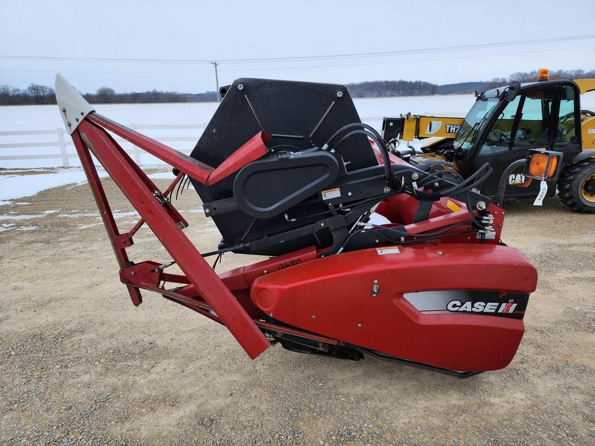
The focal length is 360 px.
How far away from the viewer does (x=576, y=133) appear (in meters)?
5.71

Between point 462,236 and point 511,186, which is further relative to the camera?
point 511,186

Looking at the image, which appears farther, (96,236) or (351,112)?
(96,236)

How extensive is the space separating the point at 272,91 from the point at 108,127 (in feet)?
3.09

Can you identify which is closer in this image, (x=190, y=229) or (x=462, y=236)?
(x=462, y=236)

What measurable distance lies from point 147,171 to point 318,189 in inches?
409

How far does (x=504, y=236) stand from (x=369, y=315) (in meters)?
3.89

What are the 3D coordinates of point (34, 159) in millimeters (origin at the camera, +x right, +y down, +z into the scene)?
(-9222, -2211, 12766)

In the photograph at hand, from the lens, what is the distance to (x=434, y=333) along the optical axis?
2.06 meters

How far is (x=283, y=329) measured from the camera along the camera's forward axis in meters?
2.21

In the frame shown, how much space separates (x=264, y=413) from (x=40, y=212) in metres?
6.62

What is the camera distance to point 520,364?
2541 millimetres

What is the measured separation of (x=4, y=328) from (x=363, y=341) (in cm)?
308

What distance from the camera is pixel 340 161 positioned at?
6.80ft

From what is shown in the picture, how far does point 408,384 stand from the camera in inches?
93.8

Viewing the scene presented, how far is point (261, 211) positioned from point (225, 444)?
4.24 ft

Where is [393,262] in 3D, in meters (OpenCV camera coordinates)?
(0.53, 0.22, 2.02)

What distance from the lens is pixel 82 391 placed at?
241 cm

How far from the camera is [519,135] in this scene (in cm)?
562

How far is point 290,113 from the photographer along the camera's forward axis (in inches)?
82.3

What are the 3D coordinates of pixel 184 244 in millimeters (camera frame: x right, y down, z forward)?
(-645, 121, 2078)
